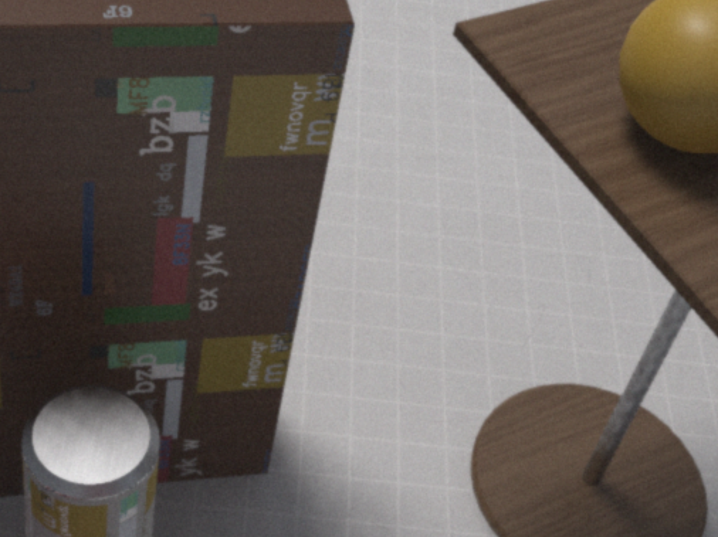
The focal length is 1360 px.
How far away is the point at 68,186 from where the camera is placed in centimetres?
50.5

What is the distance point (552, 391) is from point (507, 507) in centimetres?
8.2

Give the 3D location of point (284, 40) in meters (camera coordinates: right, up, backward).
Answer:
(-0.026, 0.080, -0.473)

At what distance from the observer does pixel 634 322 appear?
2.607ft

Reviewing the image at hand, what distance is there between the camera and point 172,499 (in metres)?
0.67

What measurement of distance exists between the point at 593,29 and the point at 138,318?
22.1cm

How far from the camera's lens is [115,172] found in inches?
19.87

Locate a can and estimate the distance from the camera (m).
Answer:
[90,495], 0.512 m

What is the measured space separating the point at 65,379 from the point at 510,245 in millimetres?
322

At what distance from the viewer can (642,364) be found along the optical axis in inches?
24.88

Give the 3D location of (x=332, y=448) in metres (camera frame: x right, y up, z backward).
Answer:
(-0.014, -0.093, -0.703)

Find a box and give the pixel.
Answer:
(95,190)

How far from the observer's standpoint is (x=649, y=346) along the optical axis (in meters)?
0.62

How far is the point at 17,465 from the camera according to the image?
63.5 centimetres

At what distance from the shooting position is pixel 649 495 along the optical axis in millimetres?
705
